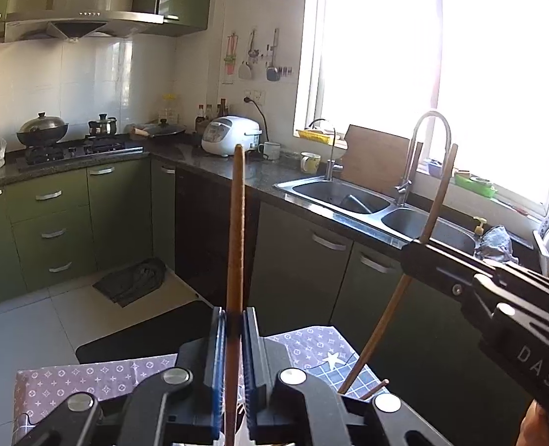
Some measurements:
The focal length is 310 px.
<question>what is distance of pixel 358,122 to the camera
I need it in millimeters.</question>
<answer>Around 1490 millimeters.</answer>
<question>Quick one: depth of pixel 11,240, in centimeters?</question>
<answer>Close to 114.1 centimeters.</answer>
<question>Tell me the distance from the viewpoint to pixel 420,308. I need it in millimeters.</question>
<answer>793 millimeters or so.</answer>
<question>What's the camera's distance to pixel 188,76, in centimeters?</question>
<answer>Its depth is about 200.8 centimeters.</answer>
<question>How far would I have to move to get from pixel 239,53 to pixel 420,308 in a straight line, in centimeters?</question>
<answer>Somewhere around 177.1 centimeters.</answer>
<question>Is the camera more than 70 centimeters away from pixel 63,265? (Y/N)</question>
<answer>Y</answer>
